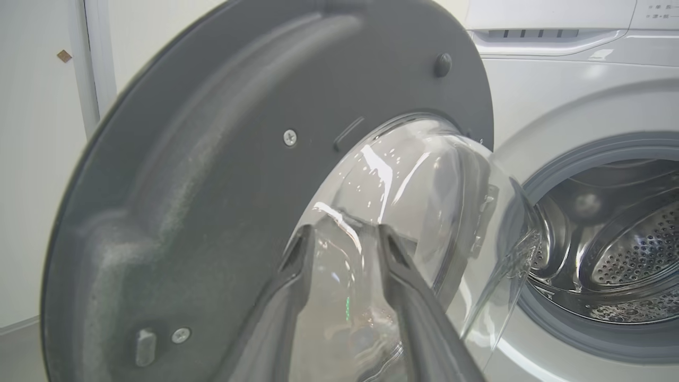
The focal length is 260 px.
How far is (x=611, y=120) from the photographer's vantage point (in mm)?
317

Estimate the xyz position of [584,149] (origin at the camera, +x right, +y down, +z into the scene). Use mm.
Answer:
(335, -80, 344)

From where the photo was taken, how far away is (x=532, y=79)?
343 millimetres

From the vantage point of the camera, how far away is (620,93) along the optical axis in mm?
303

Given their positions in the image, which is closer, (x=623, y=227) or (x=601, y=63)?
(x=601, y=63)

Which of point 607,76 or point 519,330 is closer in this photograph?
point 607,76

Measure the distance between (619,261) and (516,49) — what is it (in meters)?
0.350

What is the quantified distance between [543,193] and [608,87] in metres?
0.155

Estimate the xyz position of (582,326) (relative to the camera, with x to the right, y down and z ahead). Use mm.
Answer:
(389, 192, 401)

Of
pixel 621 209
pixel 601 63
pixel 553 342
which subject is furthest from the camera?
pixel 553 342

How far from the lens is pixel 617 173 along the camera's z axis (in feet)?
1.118

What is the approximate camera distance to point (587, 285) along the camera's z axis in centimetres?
39.9

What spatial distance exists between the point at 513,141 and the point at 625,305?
0.298 m

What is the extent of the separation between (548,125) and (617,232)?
0.637 ft

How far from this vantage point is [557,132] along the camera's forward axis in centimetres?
35.3

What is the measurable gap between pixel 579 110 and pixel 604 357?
386mm

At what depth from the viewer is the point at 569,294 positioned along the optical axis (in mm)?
409

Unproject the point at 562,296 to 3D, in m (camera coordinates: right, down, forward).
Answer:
(0.364, 0.146, 0.413)

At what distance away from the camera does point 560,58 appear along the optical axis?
1.055ft

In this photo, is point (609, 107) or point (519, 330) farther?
point (519, 330)

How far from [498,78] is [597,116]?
0.437 feet

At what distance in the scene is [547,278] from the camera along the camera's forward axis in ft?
1.392

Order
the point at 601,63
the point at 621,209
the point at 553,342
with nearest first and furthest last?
the point at 601,63 < the point at 621,209 < the point at 553,342
